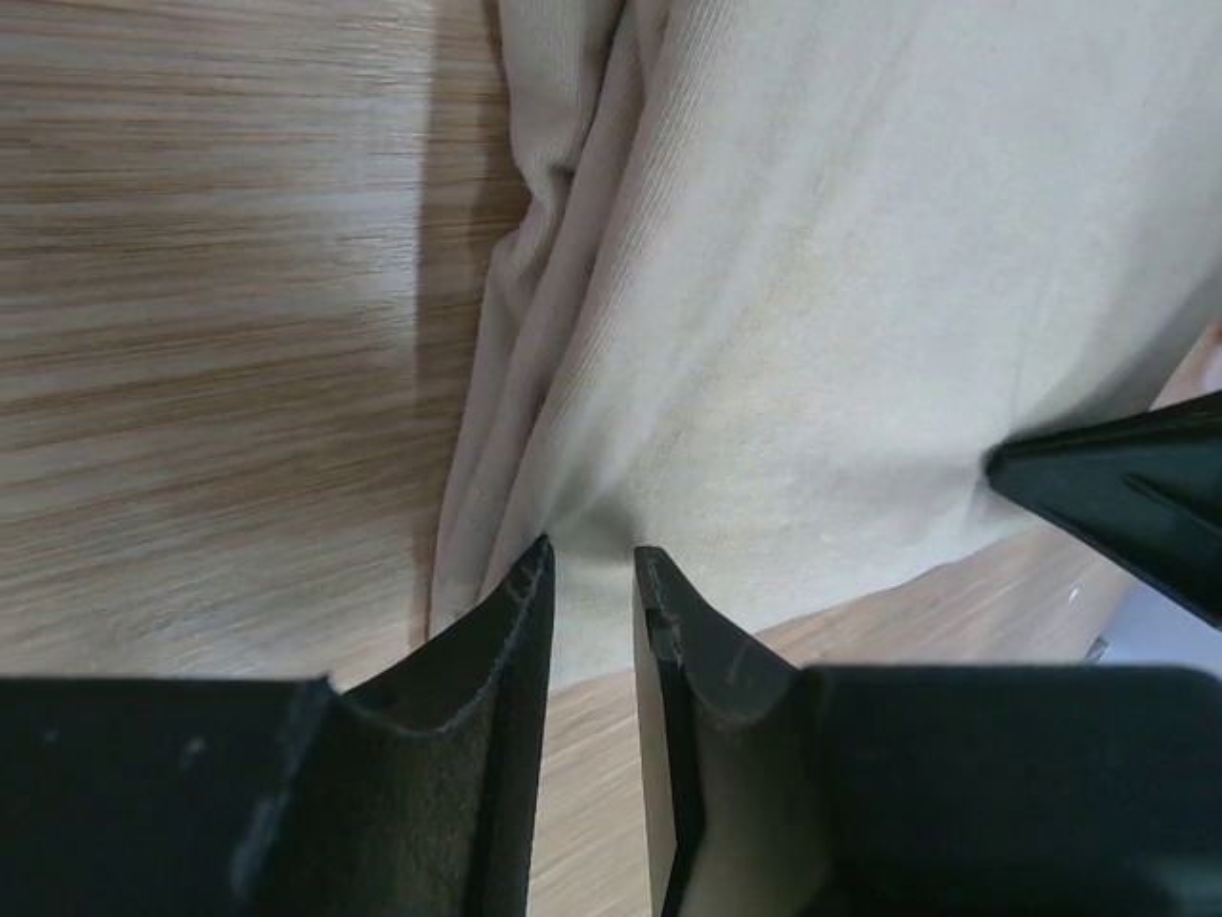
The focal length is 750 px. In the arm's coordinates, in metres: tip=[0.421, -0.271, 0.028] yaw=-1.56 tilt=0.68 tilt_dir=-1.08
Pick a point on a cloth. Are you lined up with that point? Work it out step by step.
Cloth: at (837, 247)
Going straight down, the gripper lands at: (593, 551)
Error right in the picture ~ 0.059 m
Error up in the picture ~ 0.052 m
Picture right, in the arm's axes = (cos(yaw), sin(yaw)) = (cos(-1.56), sin(-1.56)) = (0.011, -1.000)
Picture up, in the arm's axes = (-sin(yaw), cos(yaw)) = (1.000, 0.011)
Move = error right * picture right + error up * picture up = 0.059 * (0.011, -1.000) + 0.052 * (1.000, 0.011) = (0.053, -0.058) m
Goal = tip + move = (0.421, -0.271) + (0.053, -0.058) = (0.474, -0.329) m
Distance to move = sqrt(0.053**2 + (-0.058)**2) = 0.079 m
Lined up (within 0.02 m)? 0.079 >= 0.02, so no
